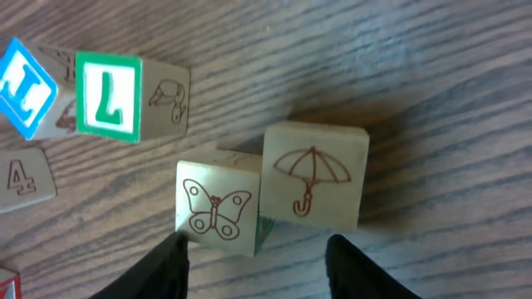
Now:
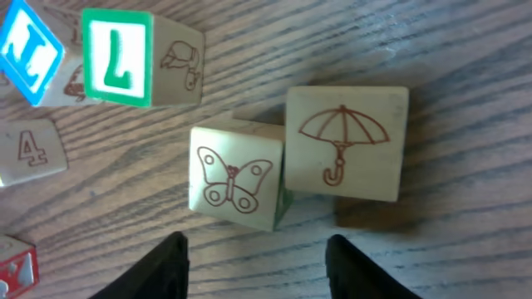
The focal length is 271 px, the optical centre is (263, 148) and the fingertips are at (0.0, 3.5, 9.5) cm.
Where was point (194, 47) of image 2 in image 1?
[181, 84]
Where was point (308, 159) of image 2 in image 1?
[281, 191]
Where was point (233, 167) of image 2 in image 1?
[216, 197]
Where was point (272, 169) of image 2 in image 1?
[251, 199]
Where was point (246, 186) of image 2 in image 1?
[228, 214]
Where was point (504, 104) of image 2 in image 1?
[455, 135]
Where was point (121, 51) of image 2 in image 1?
[112, 91]
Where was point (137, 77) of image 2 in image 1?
[127, 114]
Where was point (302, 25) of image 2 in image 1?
[279, 64]
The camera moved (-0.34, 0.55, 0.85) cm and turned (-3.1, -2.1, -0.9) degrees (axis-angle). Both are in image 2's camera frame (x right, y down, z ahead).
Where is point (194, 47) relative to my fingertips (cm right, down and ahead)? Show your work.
Same point in image 1: (181, 84)
Lens distortion: small
Without the rotation = (181, 84) rotated by (3.1, 2.1, 0.9) degrees = (192, 68)
Parallax in y = 68 − 47 = 21 px
Pixels from centre = 68 − 148 = -80 px
Depth = (focal length × move down − pixels from centre × move ahead) ÷ parallax = (271 × 0.55 − (-80) × 0.85) ÷ 21 = (149.05 − (-68)) ÷ 21 = 217.05 ÷ 21 = 10.3 cm
Right of the camera = (x − centre x) × depth ÷ focal length = (194 − 263) × 10.3 ÷ 271 = -2.6 cm
Down from the camera = (y − centre y) × depth ÷ focal length = (47 − 148) × 10.3 ÷ 271 = -3.8 cm
From the fingertips = (right, down, depth) − fingertips = (-2.6, -3.8, 10.3) − (0.0, 3.5, 9.5) = (-2.6, -7.3, 0.8) cm
Between the fingers? no
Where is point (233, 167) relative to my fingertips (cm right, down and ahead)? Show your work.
Same point in image 1: (216, 197)
Lens distortion: small
Without the rotation = (216, 197) rotated by (3.1, 2.1, 0.9) degrees = (226, 181)
Parallax in y = 181 − 167 = 14 px
Pixels from centre = 181 − 148 = 33 px
Depth = (focal length × move down − pixels from centre × move ahead) ÷ parallax = (271 × 0.55 − 33 × 0.85) ÷ 14 = (149.05 − 28.05) ÷ 14 = 121 ÷ 14 = 8.6 cm
Right of the camera = (x − centre x) × depth ÷ focal length = (233 − 263) × 8.6 ÷ 271 = -1.0 cm
Down from the camera = (y − centre y) × depth ÷ focal length = (167 − 148) × 8.6 ÷ 271 = 0.6 cm
From the fingertips = (right, down, depth) − fingertips = (-1.0, 0.6, 8.6) − (0.0, 3.5, 9.5) = (-1.0, -2.9, -0.9) cm
Between the fingers? no
